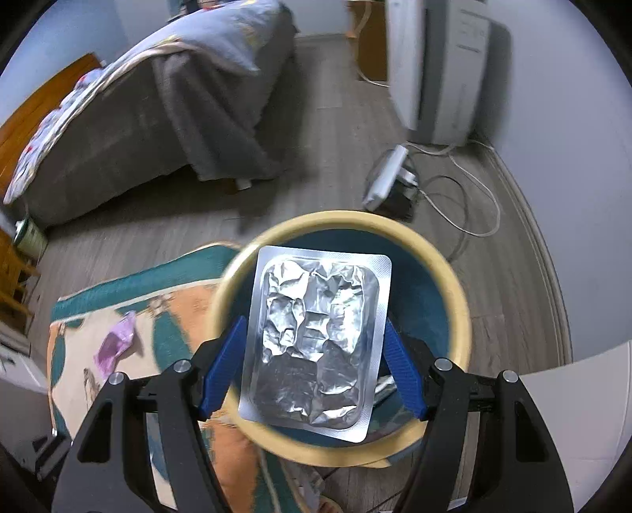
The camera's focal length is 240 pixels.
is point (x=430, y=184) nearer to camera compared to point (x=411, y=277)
no

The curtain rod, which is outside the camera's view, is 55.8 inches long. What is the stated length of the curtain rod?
The curtain rod is stated to be 55.8 inches long.

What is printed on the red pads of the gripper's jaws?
The pads on the gripper's jaws are blue rather than red, and no print is visible on them.

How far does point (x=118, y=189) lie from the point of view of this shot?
The camera is 64.5 cm from point (x=118, y=189).

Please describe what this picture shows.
A gripper with blue pads holds a silver foil-backed pack above a round container with a yellow rim, in a room with a bed, a patterned rug and a grey wood-look floor.

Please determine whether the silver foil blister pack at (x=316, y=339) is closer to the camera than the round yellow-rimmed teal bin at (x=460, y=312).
yes

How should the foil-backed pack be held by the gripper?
Gently, by its opposite side edges.

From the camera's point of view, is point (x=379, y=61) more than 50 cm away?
yes

